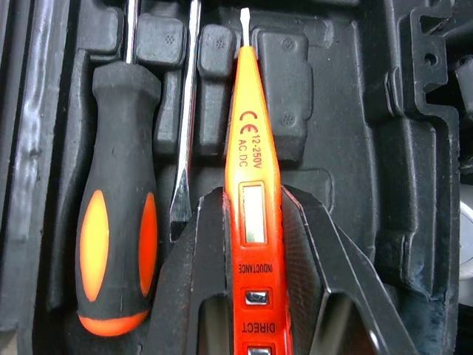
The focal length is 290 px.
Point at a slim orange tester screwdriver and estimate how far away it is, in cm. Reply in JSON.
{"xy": [250, 141], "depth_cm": 9.4}
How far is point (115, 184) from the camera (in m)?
0.08
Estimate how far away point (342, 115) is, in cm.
12.4
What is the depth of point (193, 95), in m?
0.10
